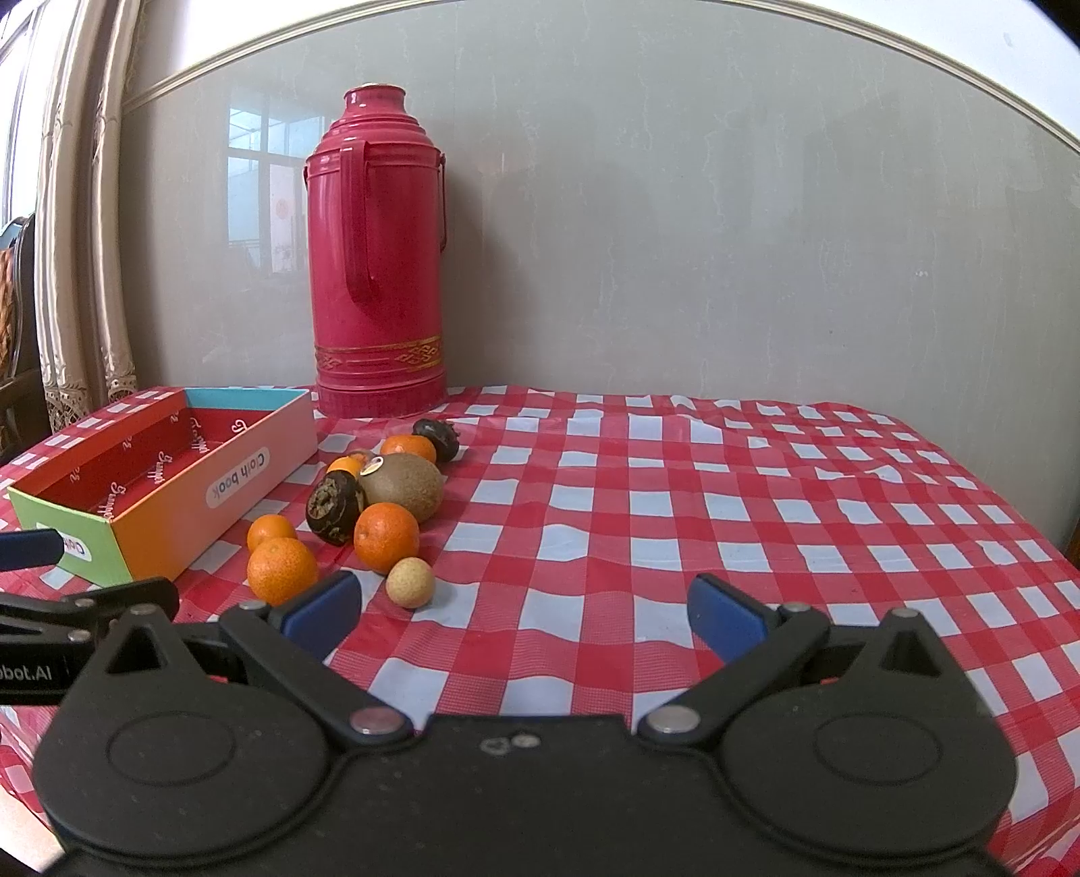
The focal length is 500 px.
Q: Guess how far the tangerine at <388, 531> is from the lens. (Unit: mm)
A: 261 millimetres
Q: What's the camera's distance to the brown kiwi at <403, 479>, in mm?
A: 306 millimetres
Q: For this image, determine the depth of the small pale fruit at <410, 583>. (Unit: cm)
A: 23.7 centimetres
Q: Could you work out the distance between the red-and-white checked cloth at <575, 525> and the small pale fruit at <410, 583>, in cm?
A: 12.6 centimetres
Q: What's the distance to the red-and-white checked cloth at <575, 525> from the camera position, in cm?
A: 32.5 centimetres
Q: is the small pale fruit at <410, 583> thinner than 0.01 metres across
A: No
